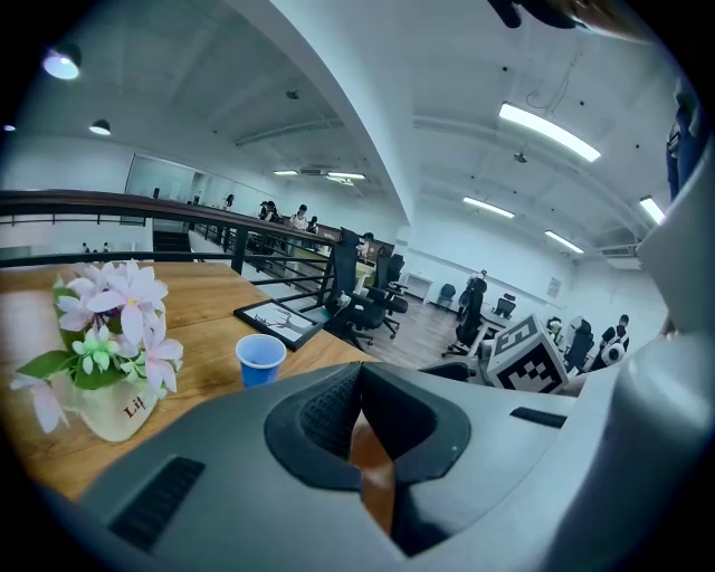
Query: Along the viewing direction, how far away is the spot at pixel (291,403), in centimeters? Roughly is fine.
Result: It's roughly 6 cm from the lens.
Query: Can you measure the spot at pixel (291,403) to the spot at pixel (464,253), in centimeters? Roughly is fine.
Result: The distance is about 564 cm.
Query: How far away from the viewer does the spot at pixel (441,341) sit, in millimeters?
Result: Looks like 2667 mm.
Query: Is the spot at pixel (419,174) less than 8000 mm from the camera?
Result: yes
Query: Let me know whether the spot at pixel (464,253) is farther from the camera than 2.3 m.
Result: yes
